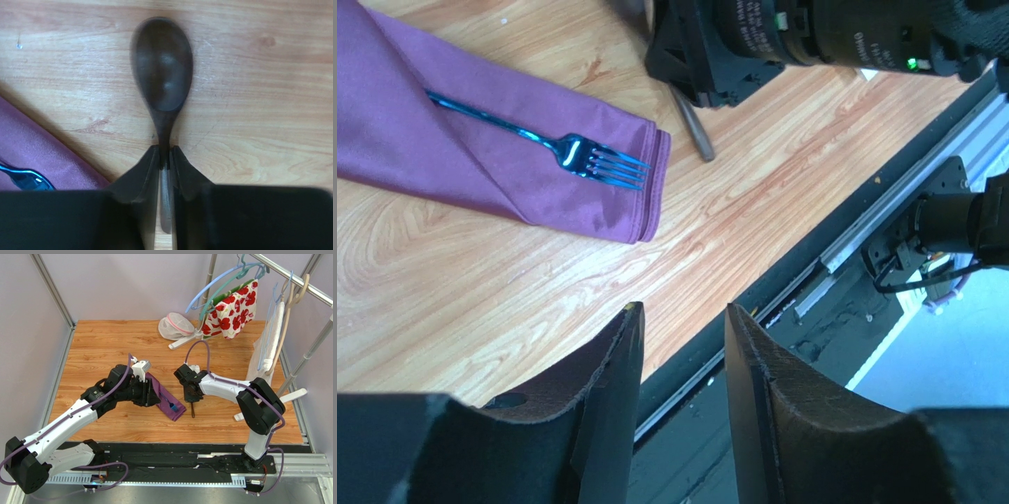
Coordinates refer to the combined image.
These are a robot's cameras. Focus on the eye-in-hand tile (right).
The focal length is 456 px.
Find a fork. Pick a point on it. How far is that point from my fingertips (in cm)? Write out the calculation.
Where the fingertips would meet: at (684, 314), depth: about 14.9 cm
Fork: at (548, 142), depth: about 27.4 cm
Forward = object depth - fingertip depth = 27.4 - 14.9 = 12.5 cm
Right of the fingertips: about -8.3 cm
Down from the fingertips: about -8.8 cm
Distance = sqrt(forward^2 + right^2 + down^2) = sqrt(12.5^2 + (-8.3)^2 + (-8.8)^2) = 17.4 cm
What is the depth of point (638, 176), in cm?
29.8
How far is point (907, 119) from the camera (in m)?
0.49
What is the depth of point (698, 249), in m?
0.36
